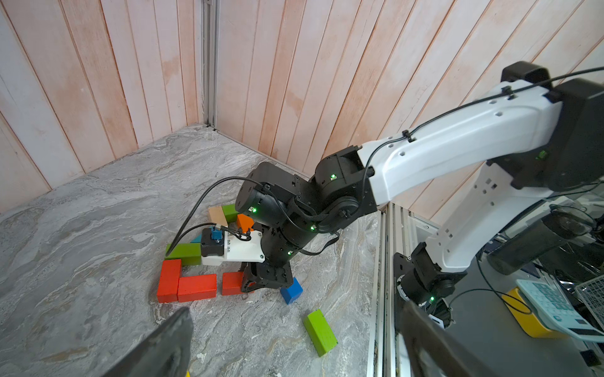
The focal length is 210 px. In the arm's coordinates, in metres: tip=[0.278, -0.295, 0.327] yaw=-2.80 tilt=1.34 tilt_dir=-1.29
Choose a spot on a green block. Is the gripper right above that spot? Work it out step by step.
Green block: at (324, 339)
Where the gripper would land: below the picture
Offset right in the picture: about 0.120 m
Offset up in the picture: about 0.081 m
Picture right, in the arm's axes = (cos(yaw), sin(yaw)) = (cos(-2.80), sin(-2.80)) = (-0.942, -0.335)
Picture up, in the arm's axes = (-sin(yaw), cos(yaw)) = (0.335, -0.942)
Move = offset right * picture right + offset up * picture up = 0.120 * (-0.942, -0.335) + 0.081 * (0.335, -0.942) = (-0.086, -0.117) m
Goal = tip + move = (0.278, -0.295) + (-0.086, -0.117) = (0.192, -0.412) m
Length of the move = sqrt((-0.086)^2 + (-0.117)^2) = 0.145 m
Lined up (within 0.02 m)? 0.145 >= 0.02, so no
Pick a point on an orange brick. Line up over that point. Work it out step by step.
Orange brick: at (170, 266)
Where the gripper would land: below the picture
Offset right in the picture: about -0.158 m
Offset up in the picture: about 0.164 m
Picture right, in the arm's axes = (cos(yaw), sin(yaw)) = (cos(-2.80), sin(-2.80)) = (-0.942, -0.335)
Picture up, in the arm's axes = (-sin(yaw), cos(yaw)) = (0.335, -0.942)
Move = offset right * picture right + offset up * picture up = -0.158 * (-0.942, -0.335) + 0.164 * (0.335, -0.942) = (0.204, -0.102) m
Goal = tip + move = (0.278, -0.295) + (0.204, -0.102) = (0.482, -0.397) m
Length of the move = sqrt(0.204^2 + (-0.102)^2) = 0.228 m
Lined up already (within 0.02 m)? 0.228 >= 0.02, so no
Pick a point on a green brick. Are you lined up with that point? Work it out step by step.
Green brick: at (229, 211)
Where the gripper would land: below the picture
Offset right in the picture: about -0.090 m
Offset up in the picture: about 0.306 m
Picture right, in the arm's axes = (cos(yaw), sin(yaw)) = (cos(-2.80), sin(-2.80)) = (-0.942, -0.335)
Picture up, in the arm's axes = (-sin(yaw), cos(yaw)) = (0.335, -0.942)
Move = offset right * picture right + offset up * picture up = -0.090 * (-0.942, -0.335) + 0.306 * (0.335, -0.942) = (0.187, -0.258) m
Goal = tip + move = (0.278, -0.295) + (0.187, -0.258) = (0.465, -0.553) m
Length of the move = sqrt(0.187^2 + (-0.258)^2) = 0.319 m
Lined up (within 0.02 m)? 0.319 >= 0.02, so no
